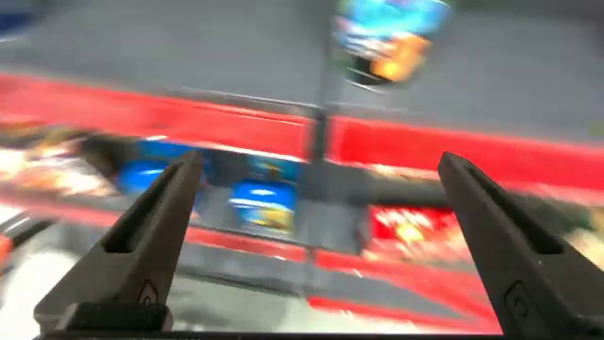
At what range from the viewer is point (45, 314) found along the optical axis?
6.1cm

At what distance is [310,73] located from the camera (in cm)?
26.6

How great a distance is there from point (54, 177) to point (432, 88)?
2.043 feet

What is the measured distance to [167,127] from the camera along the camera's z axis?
10.49 inches

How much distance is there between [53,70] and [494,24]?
39.3cm

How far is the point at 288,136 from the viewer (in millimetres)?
258

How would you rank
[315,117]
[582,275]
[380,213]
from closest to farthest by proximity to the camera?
[582,275], [315,117], [380,213]

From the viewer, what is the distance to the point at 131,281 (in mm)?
71

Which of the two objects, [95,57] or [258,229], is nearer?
[95,57]

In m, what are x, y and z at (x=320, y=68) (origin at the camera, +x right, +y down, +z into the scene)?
(0.018, -0.087, 0.269)

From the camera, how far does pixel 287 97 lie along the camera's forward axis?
0.25 m

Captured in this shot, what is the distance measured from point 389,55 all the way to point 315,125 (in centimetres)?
7.7

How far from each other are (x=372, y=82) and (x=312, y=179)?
405mm

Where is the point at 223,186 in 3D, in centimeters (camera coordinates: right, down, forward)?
(-15.5, 3.5, 63.0)

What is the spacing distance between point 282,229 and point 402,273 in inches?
9.57

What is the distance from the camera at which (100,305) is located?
62 mm

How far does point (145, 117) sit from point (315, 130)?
143mm

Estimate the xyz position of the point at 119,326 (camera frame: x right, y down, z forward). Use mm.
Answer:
(-35, 30, 59)

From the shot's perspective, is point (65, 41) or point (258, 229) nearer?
point (65, 41)

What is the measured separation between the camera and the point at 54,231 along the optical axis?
3.674ft

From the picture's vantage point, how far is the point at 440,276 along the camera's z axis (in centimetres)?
58.0

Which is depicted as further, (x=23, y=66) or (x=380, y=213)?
(x=380, y=213)

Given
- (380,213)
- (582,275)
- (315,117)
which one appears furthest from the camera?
(380,213)
